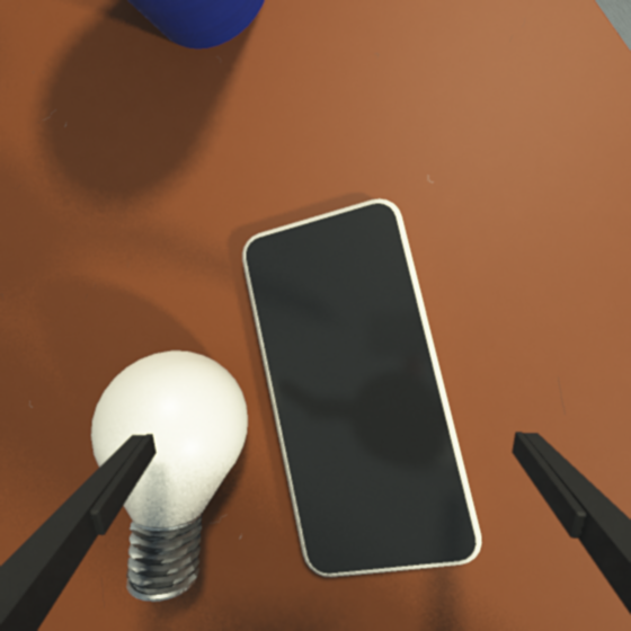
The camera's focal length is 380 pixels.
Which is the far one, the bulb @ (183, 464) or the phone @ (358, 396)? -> phone
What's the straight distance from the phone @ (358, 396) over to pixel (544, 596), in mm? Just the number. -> 99
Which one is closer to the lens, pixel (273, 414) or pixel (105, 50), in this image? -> pixel (273, 414)
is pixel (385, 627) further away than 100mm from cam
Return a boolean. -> true
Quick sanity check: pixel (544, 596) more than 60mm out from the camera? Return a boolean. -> true
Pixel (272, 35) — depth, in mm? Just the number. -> 175
